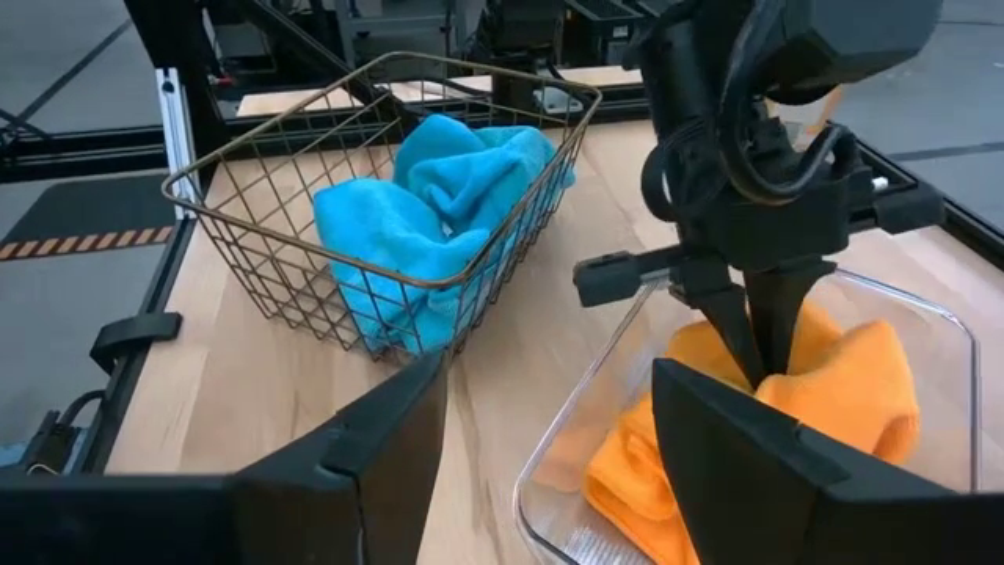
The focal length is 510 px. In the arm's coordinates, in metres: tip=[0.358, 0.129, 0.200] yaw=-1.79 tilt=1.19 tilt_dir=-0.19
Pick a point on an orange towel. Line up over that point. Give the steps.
Orange towel: at (844, 391)
Where the gripper would land: below the image
Offset right in the image ≈ 0.147 m
Offset up in the image ≈ 0.081 m
Image right, in the arm's axes = (cos(yaw), sin(yaw)) = (cos(-1.79), sin(-1.79)) = (-0.217, -0.976)
Image up, in the arm's axes = (-sin(yaw), cos(yaw)) = (0.976, -0.217)
Move = offset right × image right + offset up × image up = 0.147 × (-0.217, -0.976) + 0.081 × (0.976, -0.217) = (0.047, -0.161) m
Target = tip + move = (0.358, 0.129) + (0.047, -0.161) = (0.405, -0.032) m
Length of the move = √(0.047² + (-0.161)²) = 0.168 m
Lined up before moving (within 0.02 m)? 0.168 ≥ 0.02, so no
